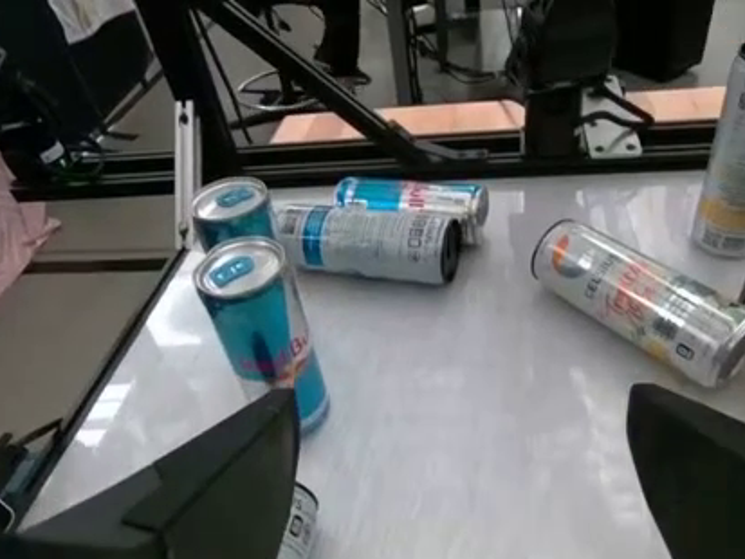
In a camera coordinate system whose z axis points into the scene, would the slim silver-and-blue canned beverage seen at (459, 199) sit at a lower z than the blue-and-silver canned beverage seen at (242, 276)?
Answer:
no
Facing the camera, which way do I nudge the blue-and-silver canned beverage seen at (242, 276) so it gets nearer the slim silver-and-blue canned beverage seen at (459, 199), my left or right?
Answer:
left
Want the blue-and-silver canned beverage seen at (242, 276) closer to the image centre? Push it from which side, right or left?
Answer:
left
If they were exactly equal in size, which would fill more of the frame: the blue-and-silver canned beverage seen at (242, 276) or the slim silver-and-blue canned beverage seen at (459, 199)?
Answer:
the blue-and-silver canned beverage
